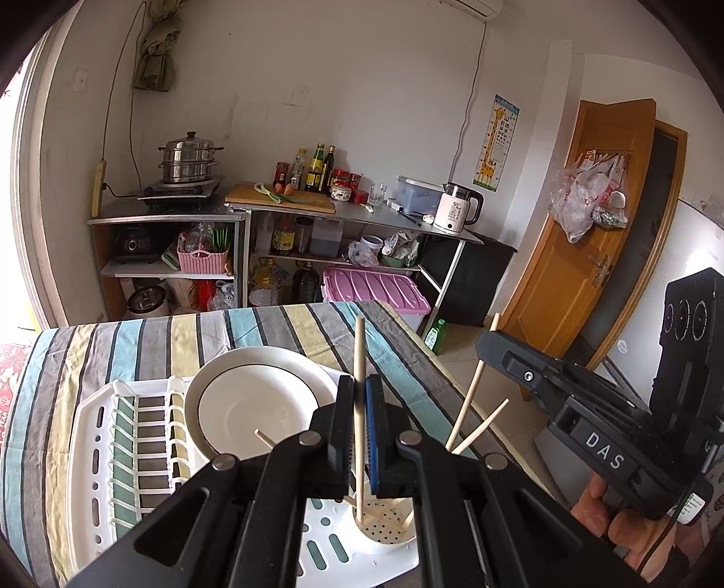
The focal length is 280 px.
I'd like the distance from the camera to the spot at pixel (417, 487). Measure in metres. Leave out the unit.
0.064
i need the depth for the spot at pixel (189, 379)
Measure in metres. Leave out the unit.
0.304
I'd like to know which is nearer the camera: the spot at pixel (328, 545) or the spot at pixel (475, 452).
spot at pixel (328, 545)
